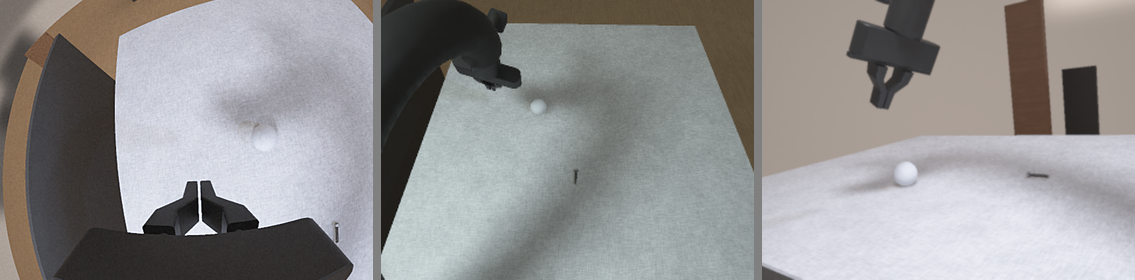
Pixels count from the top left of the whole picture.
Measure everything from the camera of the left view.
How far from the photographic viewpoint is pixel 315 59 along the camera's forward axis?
25.1 cm

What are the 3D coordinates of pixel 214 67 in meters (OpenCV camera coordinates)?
(0.053, -0.137, 0.309)

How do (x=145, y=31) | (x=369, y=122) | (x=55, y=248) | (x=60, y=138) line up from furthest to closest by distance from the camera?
1. (x=145, y=31)
2. (x=60, y=138)
3. (x=55, y=248)
4. (x=369, y=122)

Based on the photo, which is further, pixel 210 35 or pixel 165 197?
pixel 210 35

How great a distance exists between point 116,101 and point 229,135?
254 millimetres

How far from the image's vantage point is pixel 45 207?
0.838ft

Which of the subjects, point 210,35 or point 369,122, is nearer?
point 369,122

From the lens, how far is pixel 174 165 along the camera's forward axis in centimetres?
29.0

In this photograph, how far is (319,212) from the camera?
203mm

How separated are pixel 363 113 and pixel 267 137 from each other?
0.745 feet

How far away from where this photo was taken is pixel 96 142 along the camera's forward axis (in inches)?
18.69

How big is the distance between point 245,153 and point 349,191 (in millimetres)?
204

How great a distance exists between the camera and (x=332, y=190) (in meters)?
0.204

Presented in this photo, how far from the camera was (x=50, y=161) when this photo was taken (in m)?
0.299

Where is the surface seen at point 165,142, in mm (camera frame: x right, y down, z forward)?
(-38, 5, 304)

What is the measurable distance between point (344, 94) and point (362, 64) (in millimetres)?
116

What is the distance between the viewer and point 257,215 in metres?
0.235
